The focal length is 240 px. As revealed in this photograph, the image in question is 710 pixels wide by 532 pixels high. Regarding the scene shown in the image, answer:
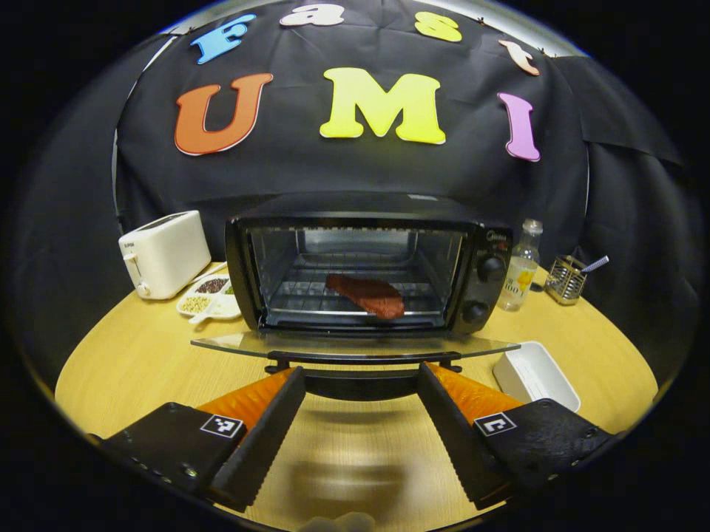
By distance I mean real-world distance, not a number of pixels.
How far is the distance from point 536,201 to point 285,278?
0.747 m

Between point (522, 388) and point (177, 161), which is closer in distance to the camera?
point (522, 388)

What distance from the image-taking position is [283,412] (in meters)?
0.095

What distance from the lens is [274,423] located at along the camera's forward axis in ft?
0.267

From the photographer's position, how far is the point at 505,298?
348 millimetres

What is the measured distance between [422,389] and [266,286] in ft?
0.765

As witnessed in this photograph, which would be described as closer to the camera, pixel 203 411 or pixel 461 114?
pixel 203 411

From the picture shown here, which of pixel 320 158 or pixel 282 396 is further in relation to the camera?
pixel 320 158

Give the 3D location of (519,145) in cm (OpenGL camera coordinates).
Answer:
(47.9, 41.2, -48.2)

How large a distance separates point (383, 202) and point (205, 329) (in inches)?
13.24

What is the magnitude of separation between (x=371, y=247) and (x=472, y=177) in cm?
36.5

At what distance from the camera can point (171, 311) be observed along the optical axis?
0.330 metres

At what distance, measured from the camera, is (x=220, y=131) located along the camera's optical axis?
0.438 metres

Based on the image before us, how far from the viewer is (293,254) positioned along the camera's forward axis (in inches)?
16.10

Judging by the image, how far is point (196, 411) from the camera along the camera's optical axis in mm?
64

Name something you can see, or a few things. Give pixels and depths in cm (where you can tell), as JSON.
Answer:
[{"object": "meat slab", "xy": [365, 294], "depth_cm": 29.0}, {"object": "round wooden worktop", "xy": [136, 362]}, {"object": "electric oven", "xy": [365, 262], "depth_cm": 42.2}]

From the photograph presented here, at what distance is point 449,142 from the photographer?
1.619 ft

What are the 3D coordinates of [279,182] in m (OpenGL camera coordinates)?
(-0.179, 0.224, -0.511)
